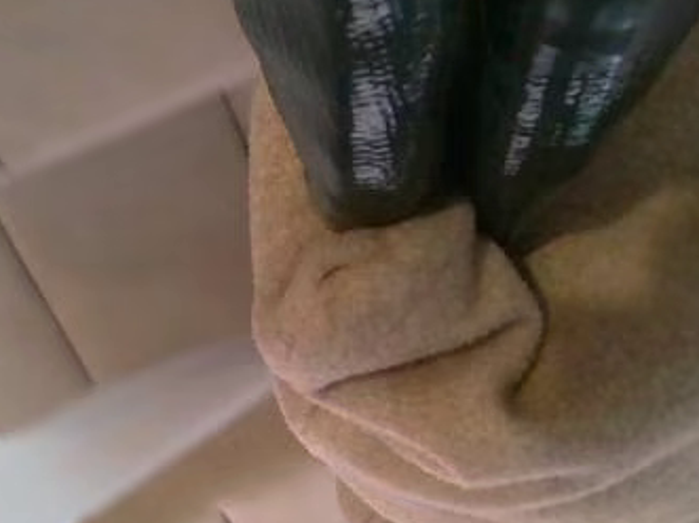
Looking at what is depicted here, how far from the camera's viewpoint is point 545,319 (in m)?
0.087

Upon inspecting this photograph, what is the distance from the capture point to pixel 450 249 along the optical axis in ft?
0.266

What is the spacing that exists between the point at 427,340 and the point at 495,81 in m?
0.027

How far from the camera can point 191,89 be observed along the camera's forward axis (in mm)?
945

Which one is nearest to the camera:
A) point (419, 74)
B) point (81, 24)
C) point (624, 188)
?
point (419, 74)

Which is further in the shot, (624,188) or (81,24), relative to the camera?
(81,24)

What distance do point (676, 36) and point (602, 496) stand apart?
0.058 meters

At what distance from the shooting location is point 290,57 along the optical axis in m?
0.064

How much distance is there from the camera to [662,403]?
0.281 feet

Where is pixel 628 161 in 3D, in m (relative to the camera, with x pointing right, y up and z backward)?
(0.029, 0.010, -0.087)

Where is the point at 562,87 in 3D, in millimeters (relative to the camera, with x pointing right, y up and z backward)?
(16, 13, -66)

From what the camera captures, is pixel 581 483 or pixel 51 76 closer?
pixel 581 483

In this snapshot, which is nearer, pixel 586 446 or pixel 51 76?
pixel 586 446

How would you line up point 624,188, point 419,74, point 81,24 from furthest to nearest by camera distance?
point 81,24 > point 624,188 > point 419,74

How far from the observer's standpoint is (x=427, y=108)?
6.7 centimetres

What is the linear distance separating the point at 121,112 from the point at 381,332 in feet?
2.961

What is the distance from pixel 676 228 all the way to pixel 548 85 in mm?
28

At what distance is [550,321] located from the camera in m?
0.087

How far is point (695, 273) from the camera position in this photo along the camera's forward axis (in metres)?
0.085

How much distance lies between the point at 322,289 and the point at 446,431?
0.019 m

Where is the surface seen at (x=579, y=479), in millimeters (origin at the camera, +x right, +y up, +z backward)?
(25, -24, -91)

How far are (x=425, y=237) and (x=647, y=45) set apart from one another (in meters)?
0.026

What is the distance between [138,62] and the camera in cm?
91.1
